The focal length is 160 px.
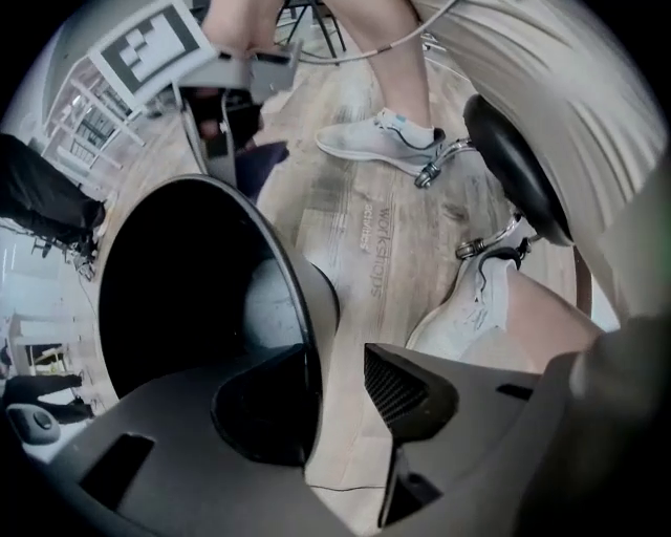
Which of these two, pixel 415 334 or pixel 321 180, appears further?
pixel 321 180

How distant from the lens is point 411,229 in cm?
32.1

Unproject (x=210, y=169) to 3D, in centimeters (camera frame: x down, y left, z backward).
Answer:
(-8.8, 11.4, -10.6)

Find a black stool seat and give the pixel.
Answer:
[515, 168]

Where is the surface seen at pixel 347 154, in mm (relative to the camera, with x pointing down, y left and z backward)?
(-277, -24, -339)

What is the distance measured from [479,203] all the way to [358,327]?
0.455 meters

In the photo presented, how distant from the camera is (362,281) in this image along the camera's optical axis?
0.306 metres

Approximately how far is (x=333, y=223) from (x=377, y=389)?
0.976 feet

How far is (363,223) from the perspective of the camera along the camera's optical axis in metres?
0.324

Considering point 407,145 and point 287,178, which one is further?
point 287,178

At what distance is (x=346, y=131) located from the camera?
30.5 centimetres

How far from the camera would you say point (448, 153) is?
24.5 cm

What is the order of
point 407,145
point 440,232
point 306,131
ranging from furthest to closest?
point 306,131 > point 440,232 > point 407,145

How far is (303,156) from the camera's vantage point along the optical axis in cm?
35.6

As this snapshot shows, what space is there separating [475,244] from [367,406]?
40.6 cm

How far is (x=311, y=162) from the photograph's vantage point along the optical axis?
0.352 meters

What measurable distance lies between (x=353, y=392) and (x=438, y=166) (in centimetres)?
51.9

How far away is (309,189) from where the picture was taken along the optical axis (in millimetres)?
340
